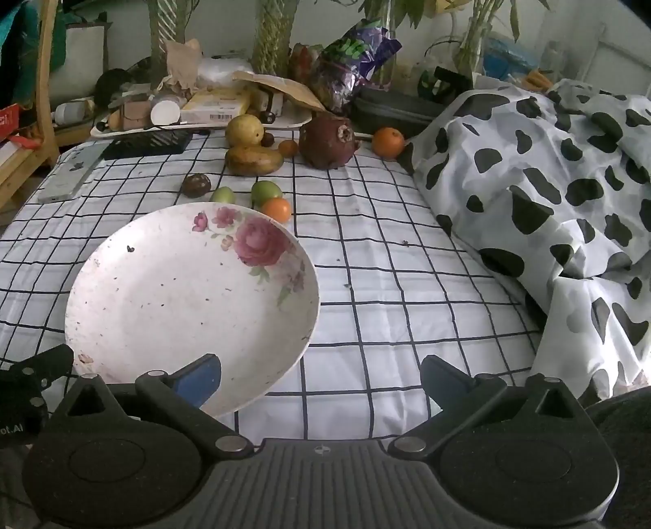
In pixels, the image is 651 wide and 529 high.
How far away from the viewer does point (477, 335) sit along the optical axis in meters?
0.249

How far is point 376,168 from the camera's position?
41.1cm

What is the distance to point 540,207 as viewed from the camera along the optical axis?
0.881ft

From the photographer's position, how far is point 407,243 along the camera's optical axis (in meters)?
0.314

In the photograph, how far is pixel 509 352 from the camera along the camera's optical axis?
0.793ft

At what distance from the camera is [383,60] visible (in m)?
0.449

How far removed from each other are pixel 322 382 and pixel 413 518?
173 mm

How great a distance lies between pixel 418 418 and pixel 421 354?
0.054 metres

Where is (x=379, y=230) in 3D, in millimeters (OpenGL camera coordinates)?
(60, 56, -319)

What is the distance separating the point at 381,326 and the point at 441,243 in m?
0.147

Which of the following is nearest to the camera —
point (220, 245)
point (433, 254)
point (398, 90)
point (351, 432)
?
point (351, 432)

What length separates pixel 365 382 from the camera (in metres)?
0.209

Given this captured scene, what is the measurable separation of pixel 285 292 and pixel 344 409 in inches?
3.90

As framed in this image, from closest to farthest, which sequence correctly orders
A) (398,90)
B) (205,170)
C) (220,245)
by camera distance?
(220,245)
(205,170)
(398,90)

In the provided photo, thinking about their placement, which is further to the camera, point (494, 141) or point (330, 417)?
point (494, 141)

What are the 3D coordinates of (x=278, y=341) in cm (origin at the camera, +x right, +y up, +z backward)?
(-3.1, -4.0, -20.8)

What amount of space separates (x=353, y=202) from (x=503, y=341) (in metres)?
0.223

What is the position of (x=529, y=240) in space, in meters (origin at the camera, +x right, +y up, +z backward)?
(0.217, 0.045, -0.264)

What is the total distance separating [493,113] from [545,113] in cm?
11.3

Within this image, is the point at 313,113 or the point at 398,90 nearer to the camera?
the point at 313,113

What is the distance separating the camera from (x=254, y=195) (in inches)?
12.17

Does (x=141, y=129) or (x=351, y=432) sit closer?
(x=351, y=432)

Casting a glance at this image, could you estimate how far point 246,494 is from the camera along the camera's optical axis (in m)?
0.041
